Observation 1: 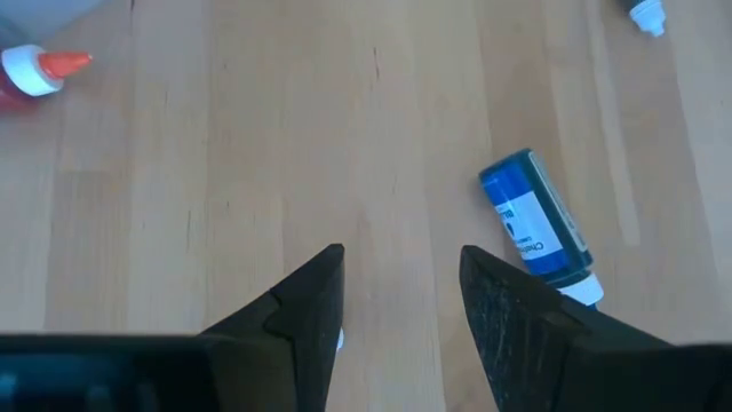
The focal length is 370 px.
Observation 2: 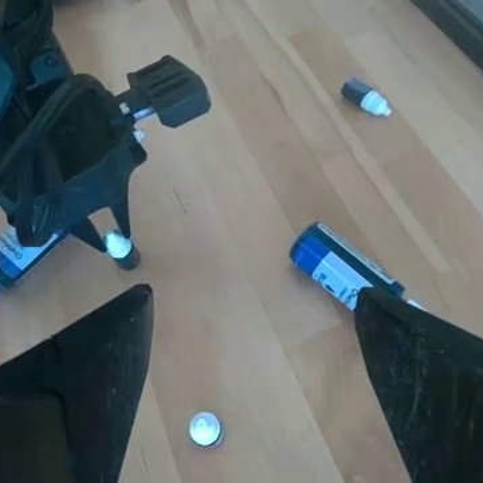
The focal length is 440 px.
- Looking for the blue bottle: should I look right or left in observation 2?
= right
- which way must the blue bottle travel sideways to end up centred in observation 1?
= left
